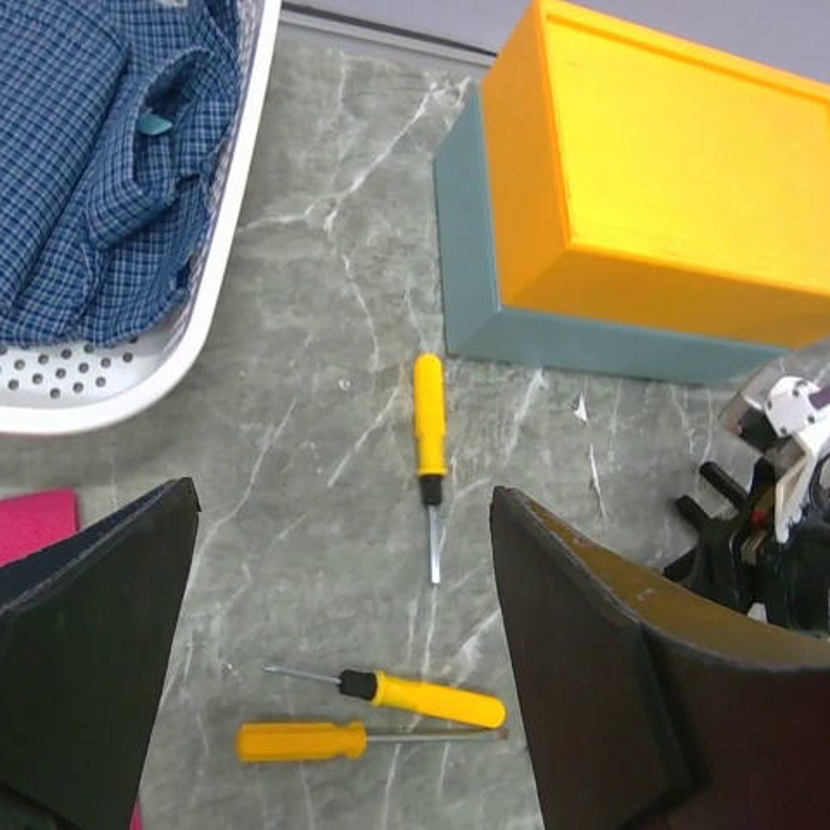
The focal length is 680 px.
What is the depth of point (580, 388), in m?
0.49
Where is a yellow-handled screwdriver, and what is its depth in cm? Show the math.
Pixel: (427, 699)
Edges: (265, 664), (504, 714)
Size in pixels = sqrt((504 - 265)**2 + (714 - 664)**2) = 244 px
Actual size ~ 13.9 cm
Distance from the camera = focal length * actual size / size in pixels = 680 * 13.9 / 244 = 38.7 cm
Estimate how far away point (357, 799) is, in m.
0.36
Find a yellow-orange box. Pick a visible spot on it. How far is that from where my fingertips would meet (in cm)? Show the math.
Where the fingertips would meet: at (342, 500), depth ~ 14.9 cm
Yellow-orange box: at (676, 180), depth ~ 36.9 cm
Forward = object depth - fingertip depth = 36.9 - 14.9 = 22.0 cm
Right of the fingertips ~ 17.5 cm
Down from the fingertips ~ -14.9 cm
Total distance = sqrt(forward**2 + right**2 + down**2) = sqrt(22.0**2 + 17.5**2 + (-14.9)**2) = 31.8 cm
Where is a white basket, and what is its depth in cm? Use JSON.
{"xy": [70, 388], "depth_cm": 37.1}
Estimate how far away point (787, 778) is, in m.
0.05
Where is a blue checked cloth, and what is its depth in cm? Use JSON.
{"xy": [0, 206], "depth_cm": 33.9}
